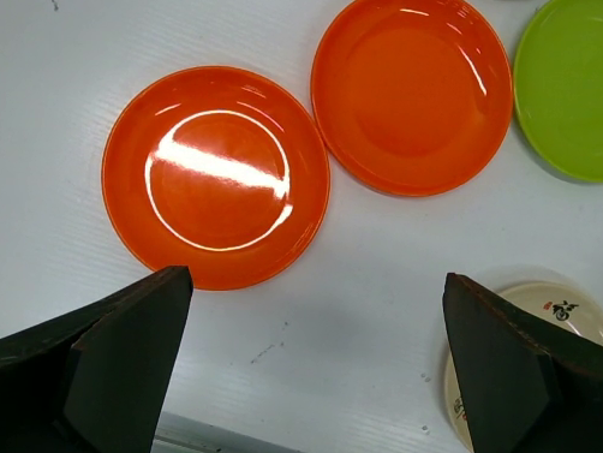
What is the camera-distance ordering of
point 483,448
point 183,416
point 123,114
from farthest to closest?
1. point 183,416
2. point 123,114
3. point 483,448

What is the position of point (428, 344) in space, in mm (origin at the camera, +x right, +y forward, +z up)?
(98, 359, -91)

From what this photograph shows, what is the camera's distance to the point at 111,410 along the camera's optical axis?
102 millimetres

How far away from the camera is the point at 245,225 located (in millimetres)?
336

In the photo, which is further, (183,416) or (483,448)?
(183,416)

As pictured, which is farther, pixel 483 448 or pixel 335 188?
pixel 335 188

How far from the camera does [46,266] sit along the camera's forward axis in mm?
329

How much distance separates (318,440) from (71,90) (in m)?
0.304

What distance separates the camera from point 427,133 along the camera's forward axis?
13.67 inches

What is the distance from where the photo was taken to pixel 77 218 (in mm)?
329

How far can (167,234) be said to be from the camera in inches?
12.98

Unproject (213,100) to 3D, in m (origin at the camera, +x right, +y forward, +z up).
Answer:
(-0.060, 0.328, 0.086)

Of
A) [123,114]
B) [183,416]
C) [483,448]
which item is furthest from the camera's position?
[183,416]

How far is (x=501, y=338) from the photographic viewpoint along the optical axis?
0.311ft

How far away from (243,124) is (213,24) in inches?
2.85

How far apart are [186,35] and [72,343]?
11.36 inches

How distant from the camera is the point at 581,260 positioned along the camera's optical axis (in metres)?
0.368

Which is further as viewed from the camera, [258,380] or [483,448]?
[258,380]

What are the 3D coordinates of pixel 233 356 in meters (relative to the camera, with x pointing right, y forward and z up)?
(-0.049, 0.345, -0.094)

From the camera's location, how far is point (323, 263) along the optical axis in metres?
0.348

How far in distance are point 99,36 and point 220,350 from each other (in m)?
0.231

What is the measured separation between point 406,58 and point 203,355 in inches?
10.31

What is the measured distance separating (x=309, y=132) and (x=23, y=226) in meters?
0.202
